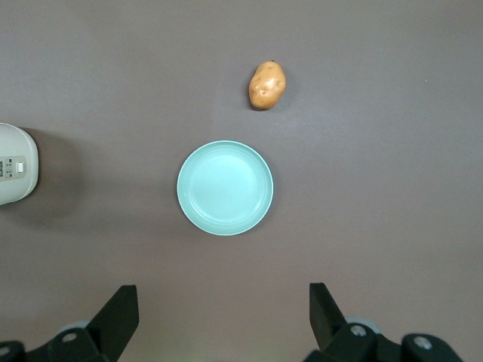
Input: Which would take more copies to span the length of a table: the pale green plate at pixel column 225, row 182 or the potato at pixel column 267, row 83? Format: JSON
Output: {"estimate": "the potato"}
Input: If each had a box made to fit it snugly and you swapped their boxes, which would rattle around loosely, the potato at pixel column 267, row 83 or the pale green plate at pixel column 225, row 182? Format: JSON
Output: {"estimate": "the potato"}
